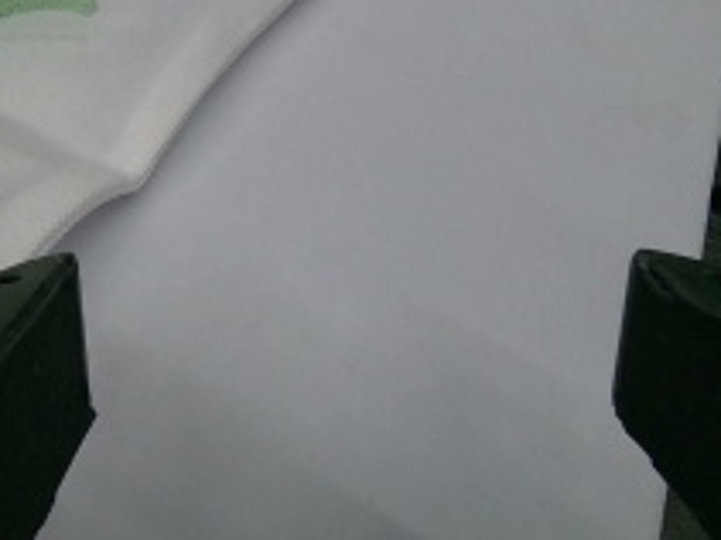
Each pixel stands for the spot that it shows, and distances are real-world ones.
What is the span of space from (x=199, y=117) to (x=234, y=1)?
0.045 meters

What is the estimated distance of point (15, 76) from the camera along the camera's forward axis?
0.154 metres

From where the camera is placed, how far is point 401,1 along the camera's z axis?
21.8cm

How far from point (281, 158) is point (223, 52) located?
3.4 centimetres

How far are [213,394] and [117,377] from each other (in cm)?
1.7

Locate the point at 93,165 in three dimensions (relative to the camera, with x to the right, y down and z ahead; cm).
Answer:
(-5.4, -2.1, 14.6)

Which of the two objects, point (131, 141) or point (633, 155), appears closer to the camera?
point (131, 141)

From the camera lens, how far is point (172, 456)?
121 mm

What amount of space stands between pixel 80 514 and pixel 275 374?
4.1cm

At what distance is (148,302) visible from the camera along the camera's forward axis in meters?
0.135

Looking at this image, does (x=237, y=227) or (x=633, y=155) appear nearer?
(x=237, y=227)

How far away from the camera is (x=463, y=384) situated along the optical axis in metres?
0.148

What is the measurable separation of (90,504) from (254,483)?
0.087 ft

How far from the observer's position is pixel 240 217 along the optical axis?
15.3cm

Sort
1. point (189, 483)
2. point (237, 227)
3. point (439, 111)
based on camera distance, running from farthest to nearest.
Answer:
point (439, 111) > point (237, 227) > point (189, 483)

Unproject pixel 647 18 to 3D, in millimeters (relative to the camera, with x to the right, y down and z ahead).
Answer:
(96, -85, 256)

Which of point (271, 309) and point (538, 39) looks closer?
point (271, 309)

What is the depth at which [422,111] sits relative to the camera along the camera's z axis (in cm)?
19.2

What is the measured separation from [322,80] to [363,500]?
0.105 m

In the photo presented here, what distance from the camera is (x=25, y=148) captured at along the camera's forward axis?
144 mm

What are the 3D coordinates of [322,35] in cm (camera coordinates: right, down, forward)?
(-1.0, -6.3, 19.7)

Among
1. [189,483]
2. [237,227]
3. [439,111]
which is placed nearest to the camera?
[189,483]

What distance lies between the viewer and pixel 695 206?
20.5cm
